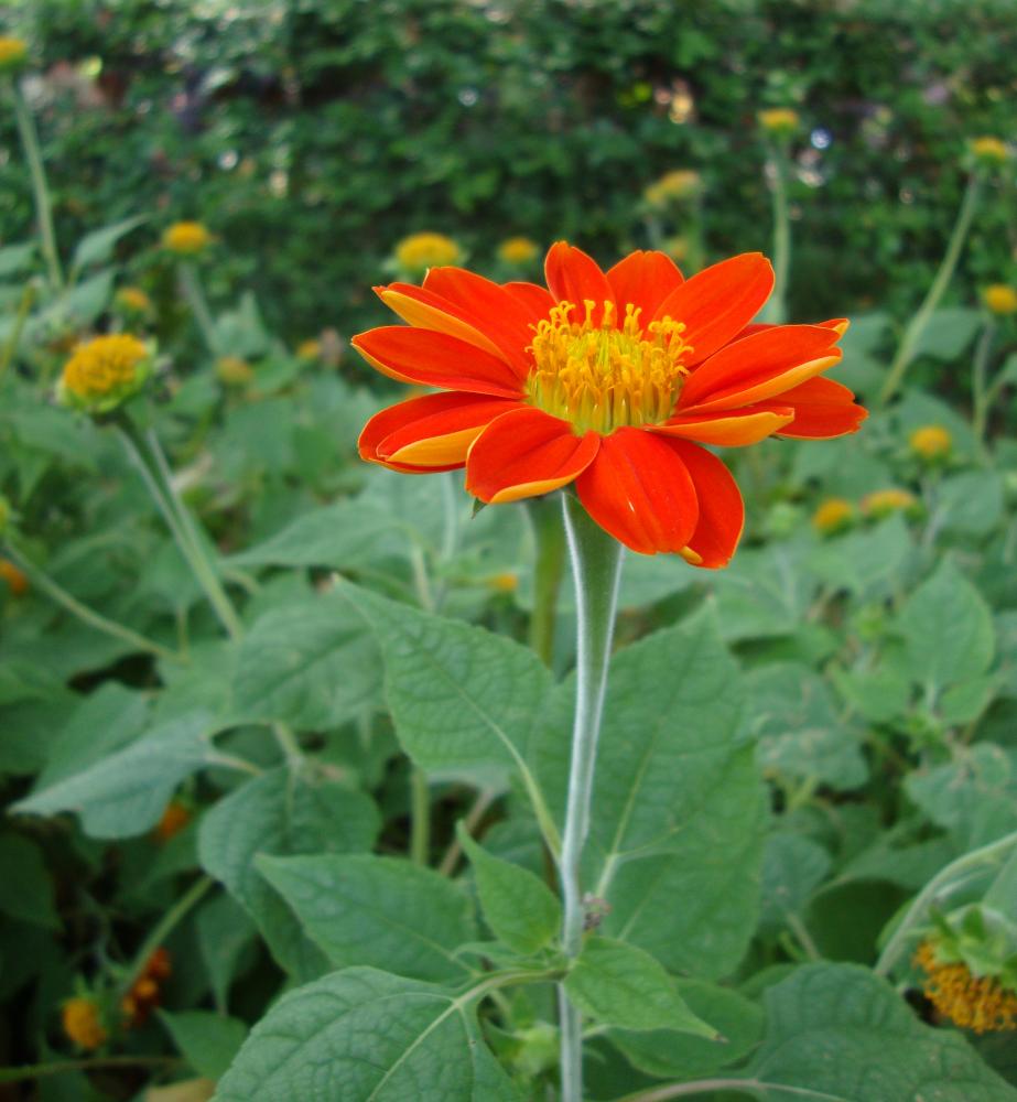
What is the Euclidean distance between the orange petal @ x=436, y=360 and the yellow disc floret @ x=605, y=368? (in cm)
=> Approximately 2.4 centimetres.
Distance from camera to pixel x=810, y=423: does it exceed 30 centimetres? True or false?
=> False.
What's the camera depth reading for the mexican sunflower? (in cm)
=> Approximately 22.2 centimetres.
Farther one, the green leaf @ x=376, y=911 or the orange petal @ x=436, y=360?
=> The green leaf.
